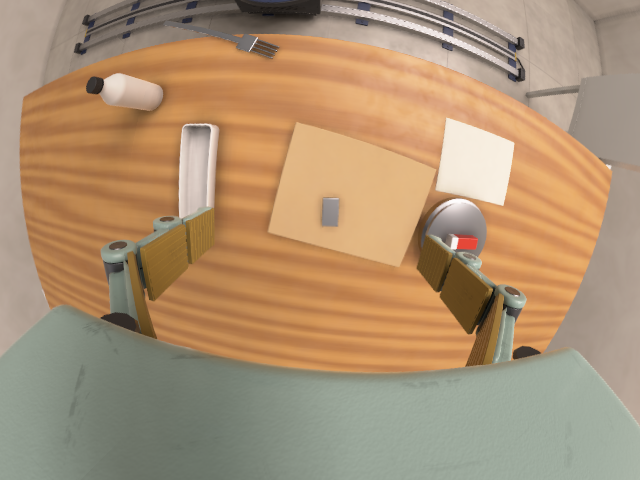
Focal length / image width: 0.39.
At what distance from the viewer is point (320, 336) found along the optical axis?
53.4 centimetres

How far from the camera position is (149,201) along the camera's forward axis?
0.425 meters

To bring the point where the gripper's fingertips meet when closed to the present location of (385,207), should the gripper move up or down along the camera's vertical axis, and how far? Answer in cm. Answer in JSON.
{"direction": "up", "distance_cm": 5.6}

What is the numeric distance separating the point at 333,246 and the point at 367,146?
186 millimetres

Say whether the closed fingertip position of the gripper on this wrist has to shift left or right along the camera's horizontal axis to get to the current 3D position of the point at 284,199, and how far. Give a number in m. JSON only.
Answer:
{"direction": "left", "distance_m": 0.061}

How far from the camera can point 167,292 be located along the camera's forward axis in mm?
497

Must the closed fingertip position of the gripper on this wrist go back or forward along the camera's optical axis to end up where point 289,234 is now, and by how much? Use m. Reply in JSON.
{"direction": "forward", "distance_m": 0.243}

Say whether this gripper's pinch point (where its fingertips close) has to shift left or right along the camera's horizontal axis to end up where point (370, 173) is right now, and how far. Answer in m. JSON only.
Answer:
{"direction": "right", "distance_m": 0.086}

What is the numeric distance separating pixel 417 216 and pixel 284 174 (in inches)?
9.81

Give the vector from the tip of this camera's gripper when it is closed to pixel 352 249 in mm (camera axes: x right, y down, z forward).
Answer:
(60, 18, 253)

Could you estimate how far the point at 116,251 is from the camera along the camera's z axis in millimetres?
93

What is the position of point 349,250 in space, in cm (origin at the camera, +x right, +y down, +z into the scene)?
(5.4, 1.9, 45.4)

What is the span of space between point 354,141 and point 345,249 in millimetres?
192

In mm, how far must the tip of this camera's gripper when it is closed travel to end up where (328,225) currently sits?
232

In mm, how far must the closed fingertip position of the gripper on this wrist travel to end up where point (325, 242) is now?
248

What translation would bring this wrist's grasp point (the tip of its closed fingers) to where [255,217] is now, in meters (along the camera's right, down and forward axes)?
(-0.116, -0.040, 0.240)

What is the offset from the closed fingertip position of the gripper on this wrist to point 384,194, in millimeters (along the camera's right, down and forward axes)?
(112, -78, 219)

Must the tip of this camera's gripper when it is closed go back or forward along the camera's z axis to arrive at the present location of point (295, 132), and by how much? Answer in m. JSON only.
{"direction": "forward", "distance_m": 0.182}

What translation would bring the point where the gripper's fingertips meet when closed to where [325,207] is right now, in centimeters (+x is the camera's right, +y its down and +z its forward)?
(1.0, -5.4, 22.0)

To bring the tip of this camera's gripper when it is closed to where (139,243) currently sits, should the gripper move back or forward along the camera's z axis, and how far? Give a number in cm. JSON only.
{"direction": "back", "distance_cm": 8.8}
